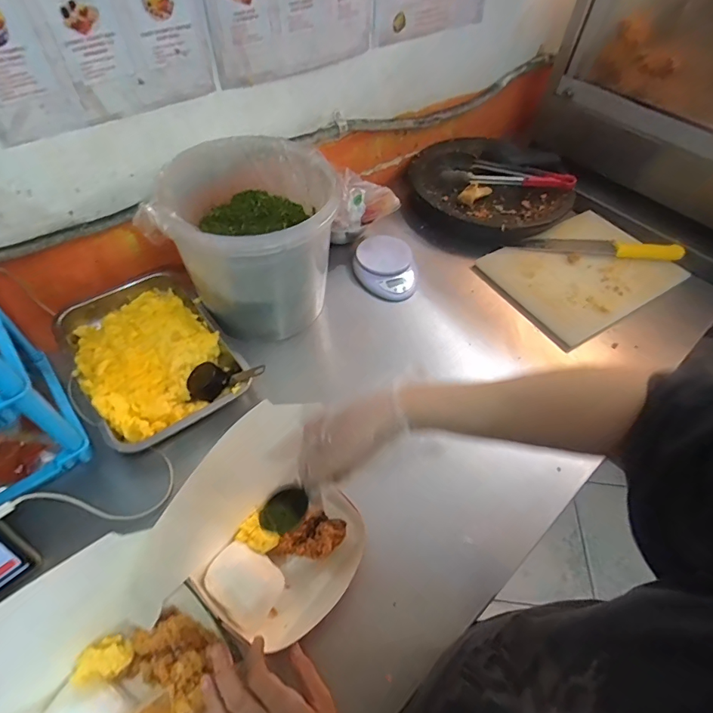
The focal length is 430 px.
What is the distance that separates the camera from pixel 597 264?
2.791 feet

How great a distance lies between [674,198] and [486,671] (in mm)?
981

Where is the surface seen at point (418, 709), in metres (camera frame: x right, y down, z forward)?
(0.048, 0.275, 0.335)

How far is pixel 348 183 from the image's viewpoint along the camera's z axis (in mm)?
839

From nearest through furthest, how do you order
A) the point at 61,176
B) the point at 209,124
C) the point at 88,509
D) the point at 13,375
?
the point at 13,375 → the point at 88,509 → the point at 61,176 → the point at 209,124

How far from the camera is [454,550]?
0.550 m

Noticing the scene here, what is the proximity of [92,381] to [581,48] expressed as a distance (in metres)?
1.291

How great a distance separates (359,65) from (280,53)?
18.6 centimetres

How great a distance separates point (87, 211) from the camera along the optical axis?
647 millimetres

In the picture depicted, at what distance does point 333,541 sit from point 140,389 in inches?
13.58

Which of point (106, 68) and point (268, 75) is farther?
point (268, 75)

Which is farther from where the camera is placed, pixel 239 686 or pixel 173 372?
pixel 173 372

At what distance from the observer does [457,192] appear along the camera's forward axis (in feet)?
3.118

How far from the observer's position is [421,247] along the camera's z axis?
91.2 cm

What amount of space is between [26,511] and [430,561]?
1.602ft

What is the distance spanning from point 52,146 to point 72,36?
0.446ft

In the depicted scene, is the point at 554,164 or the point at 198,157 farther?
the point at 554,164

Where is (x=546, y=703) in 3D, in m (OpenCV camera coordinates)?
(0.101, 0.184, 0.228)

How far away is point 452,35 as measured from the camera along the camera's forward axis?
913mm

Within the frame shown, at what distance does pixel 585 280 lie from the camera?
0.820 metres

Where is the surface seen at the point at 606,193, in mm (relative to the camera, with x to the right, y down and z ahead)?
(583, -380, 1003)

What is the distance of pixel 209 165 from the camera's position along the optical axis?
73.1cm

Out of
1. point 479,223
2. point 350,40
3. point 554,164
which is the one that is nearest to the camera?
point 350,40
